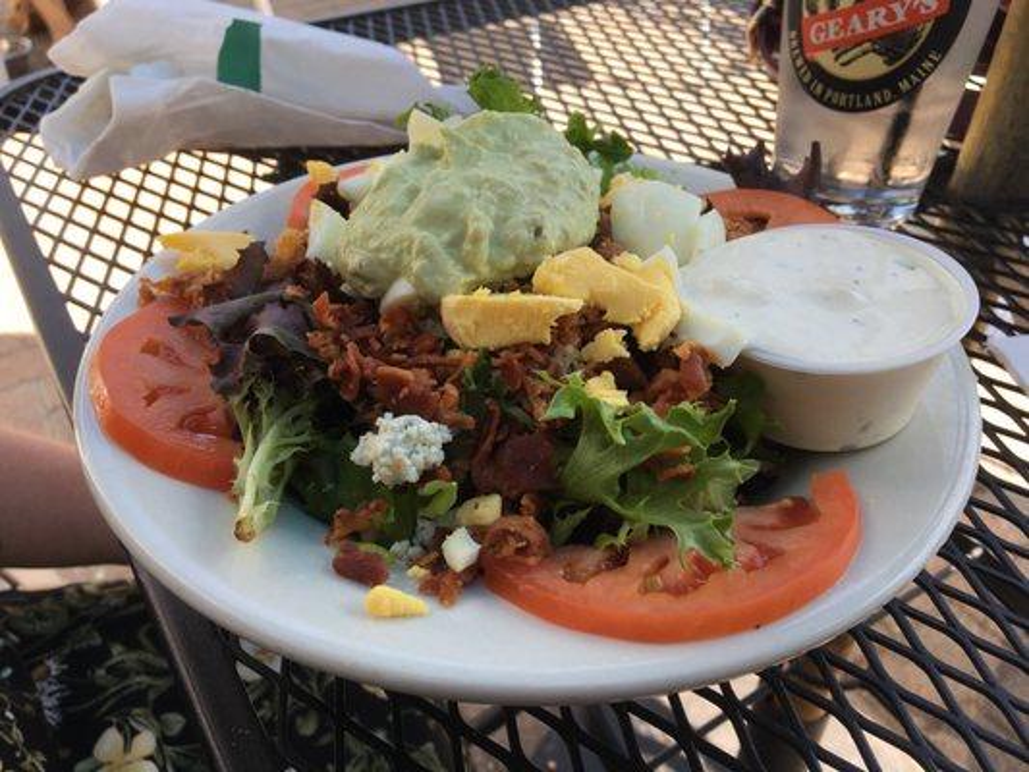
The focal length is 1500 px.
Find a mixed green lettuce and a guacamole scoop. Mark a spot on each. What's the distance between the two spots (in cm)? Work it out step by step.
Mixed green lettuce: pixel (638, 483), depth ≈ 41.2 cm
Guacamole scoop: pixel (470, 209), depth ≈ 45.0 cm
Difference in the image plane ≈ 9.3 cm
Depth difference = 45.0 − 41.2 = 3.8 cm
Total distance = √(difference in the image plane² + depth difference²) = √(9.3² + 3.8²) = 10.0 cm
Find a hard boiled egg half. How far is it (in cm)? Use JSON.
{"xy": [663, 219], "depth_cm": 48.9}
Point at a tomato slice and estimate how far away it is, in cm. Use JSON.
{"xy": [699, 587], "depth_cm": 37.4}
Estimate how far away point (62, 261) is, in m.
0.59
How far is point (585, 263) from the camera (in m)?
0.45
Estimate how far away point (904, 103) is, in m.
0.56
